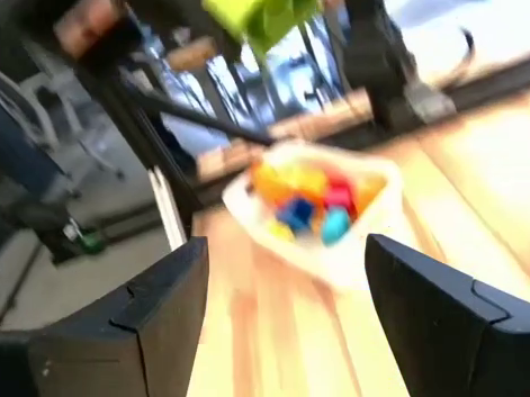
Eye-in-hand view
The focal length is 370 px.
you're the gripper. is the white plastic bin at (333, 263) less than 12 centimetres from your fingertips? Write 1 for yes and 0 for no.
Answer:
0
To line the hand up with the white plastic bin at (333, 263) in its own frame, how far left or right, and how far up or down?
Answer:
6.0 centimetres to the right, then 13.3 centimetres down
